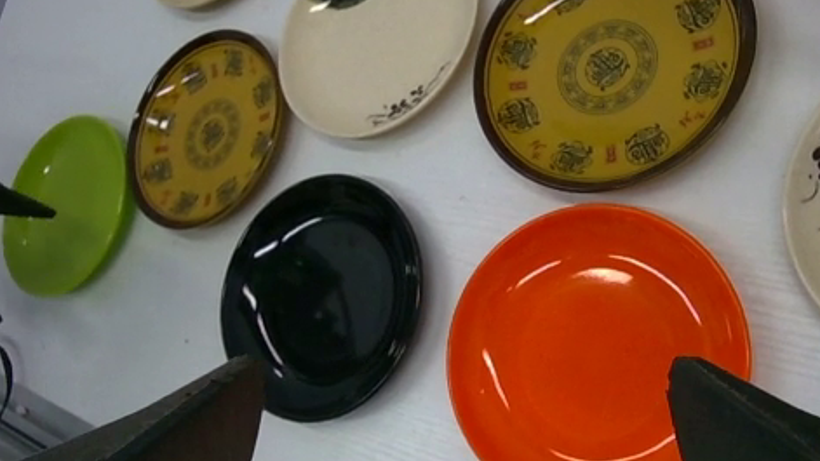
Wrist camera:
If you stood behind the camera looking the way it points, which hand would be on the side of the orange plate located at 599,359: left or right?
right
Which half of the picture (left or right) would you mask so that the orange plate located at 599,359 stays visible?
left
